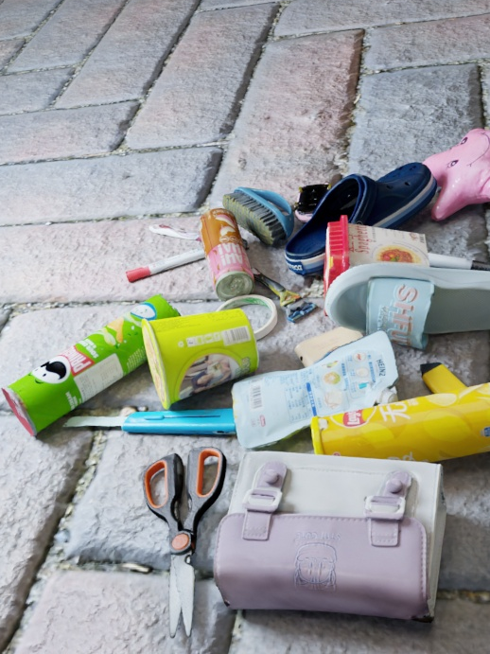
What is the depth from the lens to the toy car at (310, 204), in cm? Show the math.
Edge pixels: (327, 183), (302, 221)
Physical size across the line of sight ≈ 6.8 cm
Size in pixels = √((327 - 302)² + (221 - 183)²) = 45 px
Focal length ≈ 870 px
Distance from the camera = focal length · physical size / size in pixels = 870 · 6.8 / 45 = 131.5 cm
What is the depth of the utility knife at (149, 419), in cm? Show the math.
Edge pixels: (65, 422), (235, 422)
Physical size across the line of sight ≈ 20.2 cm
Size in pixels = 235 - 65 = 170 px
Distance from the camera = focal length · physical size / size in pixels = 870 · 20.2 / 170 = 103.4 cm
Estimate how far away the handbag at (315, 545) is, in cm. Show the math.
Edge pixels: (216, 535), (443, 535)
Physical size across the line of sight ≈ 21.2 cm
Size in pixels = 443 - 216 = 227 px
Distance from the camera = focal length · physical size / size in pixels = 870 · 21.2 / 227 = 81.3 cm
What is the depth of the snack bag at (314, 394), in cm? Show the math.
Edge pixels: (233, 419), (395, 361)
Physical size across the line of sight ≈ 19.4 cm
Size in pixels = √((395 - 233)² + (419 - 361)²) = 172 px
Distance from the camera = focal length · physical size / size in pixels = 870 · 19.4 / 172 = 98.1 cm
